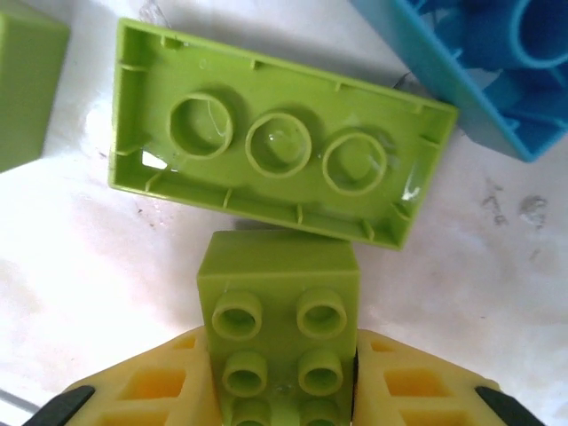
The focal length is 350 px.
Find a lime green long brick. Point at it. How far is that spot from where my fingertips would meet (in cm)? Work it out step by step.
Where the fingertips would meet: pixel (286, 348), depth ≈ 9.3 cm
Lime green long brick: pixel (279, 290), depth ≈ 6.9 cm
Forward = object depth − fingertip depth = 6.9 − 9.3 = -2.4 cm
Right of the fingertips ≈ -0.2 cm
Down from the fingertips ≈ -2.1 cm
Distance = √(forward² + right² + down²) = √((-2.4)² + (-0.2)² + (-2.1)²) = 3.2 cm
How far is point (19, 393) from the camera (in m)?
0.111
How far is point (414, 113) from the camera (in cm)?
7.2
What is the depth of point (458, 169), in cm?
8.5
